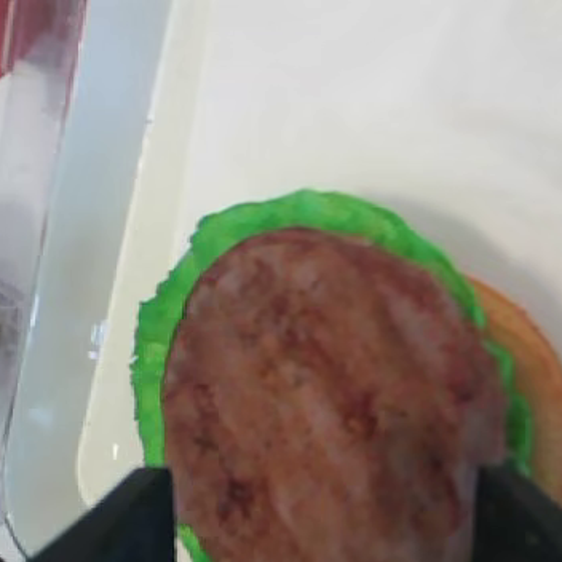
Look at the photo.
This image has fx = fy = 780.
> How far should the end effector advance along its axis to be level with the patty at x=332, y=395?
Approximately 40 millimeters.
